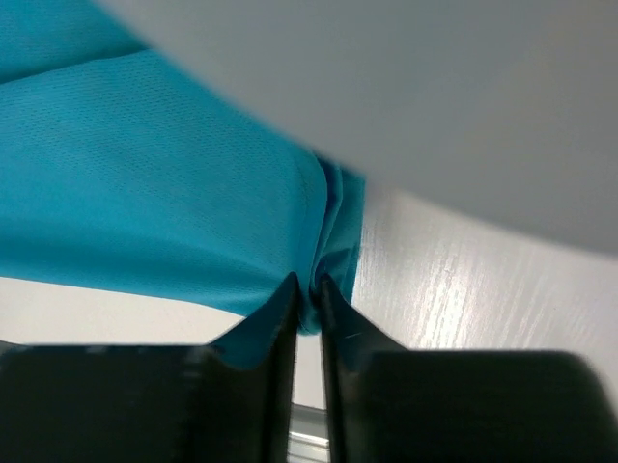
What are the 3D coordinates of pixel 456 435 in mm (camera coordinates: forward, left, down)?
(31, -12, 17)

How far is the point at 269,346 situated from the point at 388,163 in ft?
0.267

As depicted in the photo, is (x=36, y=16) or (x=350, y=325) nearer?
(x=350, y=325)

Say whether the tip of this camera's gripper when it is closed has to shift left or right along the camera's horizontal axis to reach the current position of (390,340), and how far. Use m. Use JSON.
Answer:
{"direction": "right", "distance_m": 0.020}

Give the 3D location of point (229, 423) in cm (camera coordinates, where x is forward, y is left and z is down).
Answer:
(5.1, 1.1, 2.6)

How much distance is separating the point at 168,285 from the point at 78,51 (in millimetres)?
109

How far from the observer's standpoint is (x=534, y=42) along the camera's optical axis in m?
0.102

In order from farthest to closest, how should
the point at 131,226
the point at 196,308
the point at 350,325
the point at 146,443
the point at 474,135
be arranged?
the point at 196,308
the point at 131,226
the point at 474,135
the point at 350,325
the point at 146,443

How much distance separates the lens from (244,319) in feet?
0.319

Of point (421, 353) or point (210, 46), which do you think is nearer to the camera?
point (421, 353)

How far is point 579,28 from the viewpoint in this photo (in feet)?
0.320

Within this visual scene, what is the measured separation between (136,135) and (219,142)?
3.5 centimetres

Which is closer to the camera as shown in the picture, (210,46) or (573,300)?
(210,46)

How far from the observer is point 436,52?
0.107m

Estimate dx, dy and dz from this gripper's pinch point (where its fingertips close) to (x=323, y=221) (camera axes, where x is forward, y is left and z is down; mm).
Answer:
(-6, -7, -20)

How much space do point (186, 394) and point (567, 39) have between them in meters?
0.123

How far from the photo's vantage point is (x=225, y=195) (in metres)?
0.158

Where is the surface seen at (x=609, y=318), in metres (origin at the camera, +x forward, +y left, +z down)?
(0.161, -0.131, 0.038)

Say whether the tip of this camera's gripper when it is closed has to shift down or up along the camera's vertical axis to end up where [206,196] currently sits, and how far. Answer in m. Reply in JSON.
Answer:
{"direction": "up", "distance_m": 0.031}

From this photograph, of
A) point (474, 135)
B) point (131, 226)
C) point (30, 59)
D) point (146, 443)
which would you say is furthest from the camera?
point (131, 226)

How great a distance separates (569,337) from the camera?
0.173m

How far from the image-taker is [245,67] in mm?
124

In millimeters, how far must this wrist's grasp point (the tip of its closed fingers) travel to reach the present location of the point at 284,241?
18

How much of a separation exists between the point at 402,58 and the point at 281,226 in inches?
3.06

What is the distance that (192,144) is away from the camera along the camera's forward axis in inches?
5.88

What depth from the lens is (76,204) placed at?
0.182m

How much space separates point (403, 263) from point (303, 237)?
0.046m
